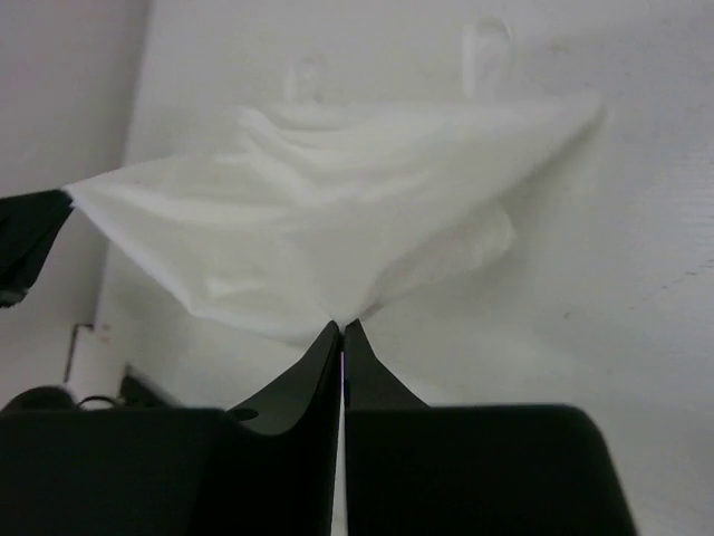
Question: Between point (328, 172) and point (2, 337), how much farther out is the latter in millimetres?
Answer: Around 301 mm

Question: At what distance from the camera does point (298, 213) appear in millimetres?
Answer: Around 327 mm

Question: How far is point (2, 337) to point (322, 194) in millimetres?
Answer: Around 601 mm

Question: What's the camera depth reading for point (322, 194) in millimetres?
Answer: Around 327 mm

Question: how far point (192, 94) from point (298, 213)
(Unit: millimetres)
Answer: Around 296 mm

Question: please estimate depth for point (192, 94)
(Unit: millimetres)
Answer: Around 518 mm

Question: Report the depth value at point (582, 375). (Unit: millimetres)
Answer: Around 220 mm

